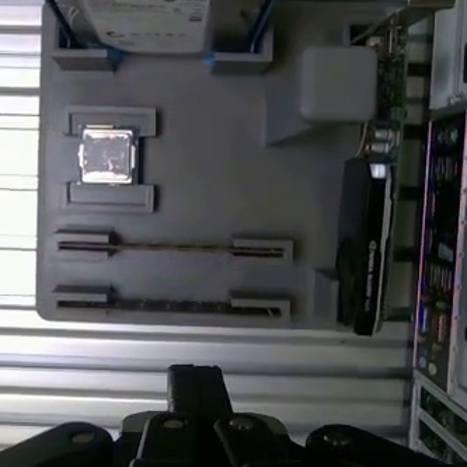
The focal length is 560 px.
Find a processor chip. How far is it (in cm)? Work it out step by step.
Position in the image: (107, 153)
Edge pixels: (79, 156), (135, 156)
Span in the image = 135 − 79 = 56 px
Actual span ≈ 3.4 cm
Distance from the camera = focal length × actual span ÷ span in the image = 560 × 3.4 ÷ 56 = 34.0 cm
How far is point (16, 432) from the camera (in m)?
0.368
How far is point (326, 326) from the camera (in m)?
0.354
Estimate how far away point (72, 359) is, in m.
0.364
